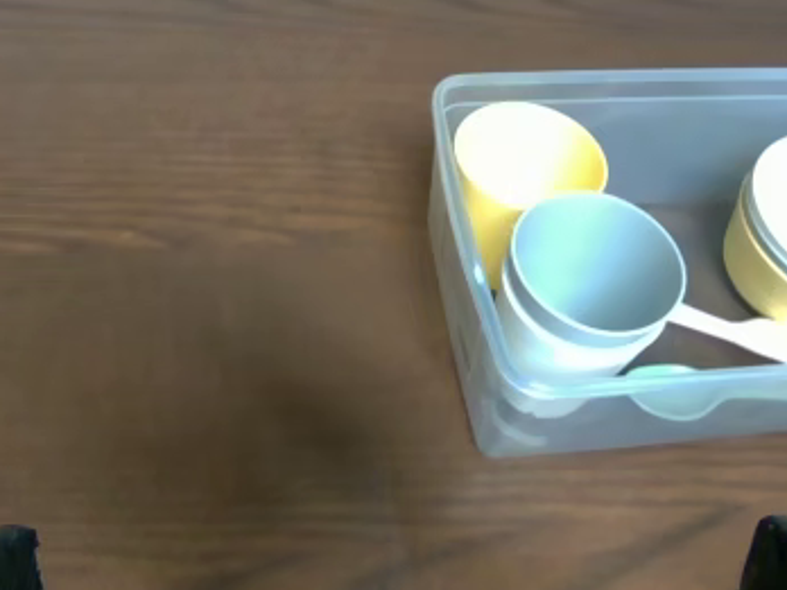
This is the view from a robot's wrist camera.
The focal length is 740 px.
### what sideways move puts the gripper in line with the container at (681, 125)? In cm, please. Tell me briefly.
Estimate: 17.7 cm to the right.

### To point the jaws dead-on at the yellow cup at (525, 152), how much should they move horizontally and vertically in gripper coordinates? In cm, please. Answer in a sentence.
Aligning the claw with the yellow cup at (525, 152) in the gripper's own frame takes 8.0 cm to the right and 3.2 cm down.

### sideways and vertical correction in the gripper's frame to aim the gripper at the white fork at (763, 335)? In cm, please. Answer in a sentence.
The alignment correction needed for the white fork at (763, 335) in the gripper's frame is 21.8 cm to the right and 12.8 cm down.

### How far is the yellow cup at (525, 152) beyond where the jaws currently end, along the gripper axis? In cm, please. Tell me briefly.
Roughly 32.2 cm.

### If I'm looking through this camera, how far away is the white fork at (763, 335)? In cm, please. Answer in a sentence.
The camera is 41.3 cm from the white fork at (763, 335).

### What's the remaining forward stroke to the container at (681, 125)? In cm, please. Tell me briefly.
35.6 cm along the approach axis.

